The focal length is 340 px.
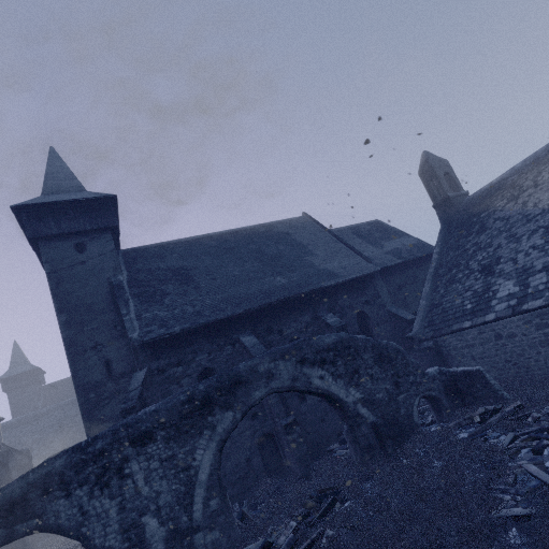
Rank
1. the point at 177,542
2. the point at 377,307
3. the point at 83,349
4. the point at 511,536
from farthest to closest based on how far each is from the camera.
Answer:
the point at 377,307 > the point at 83,349 > the point at 177,542 > the point at 511,536

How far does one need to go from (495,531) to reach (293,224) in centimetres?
1977

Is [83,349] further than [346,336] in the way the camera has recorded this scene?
Yes

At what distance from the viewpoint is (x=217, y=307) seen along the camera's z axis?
16.0 metres

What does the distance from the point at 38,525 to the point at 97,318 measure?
9.18 m

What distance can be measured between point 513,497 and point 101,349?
15.6m

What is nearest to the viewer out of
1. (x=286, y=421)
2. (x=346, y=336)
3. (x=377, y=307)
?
(x=346, y=336)

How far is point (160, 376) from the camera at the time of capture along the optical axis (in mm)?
13960

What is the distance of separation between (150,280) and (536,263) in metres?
16.9

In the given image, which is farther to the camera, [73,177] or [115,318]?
[73,177]

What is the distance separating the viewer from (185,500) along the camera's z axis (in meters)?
9.32

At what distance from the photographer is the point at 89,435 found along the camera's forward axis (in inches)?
570

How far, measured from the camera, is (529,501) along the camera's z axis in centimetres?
624

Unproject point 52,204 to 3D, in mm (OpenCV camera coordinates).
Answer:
(-10547, -3286, 17257)

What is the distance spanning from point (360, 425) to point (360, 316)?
8.14 m

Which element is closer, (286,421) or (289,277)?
(286,421)

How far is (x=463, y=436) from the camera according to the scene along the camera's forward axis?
999 cm

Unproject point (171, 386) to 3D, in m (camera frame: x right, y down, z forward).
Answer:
(-4.08, 4.50, 13.95)

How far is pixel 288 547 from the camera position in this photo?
7.81 m

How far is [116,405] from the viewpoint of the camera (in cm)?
1519

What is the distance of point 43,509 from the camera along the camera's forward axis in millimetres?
8519

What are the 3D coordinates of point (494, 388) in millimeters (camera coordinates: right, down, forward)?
(7558, 3925, 11207)

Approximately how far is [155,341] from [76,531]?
22.4ft
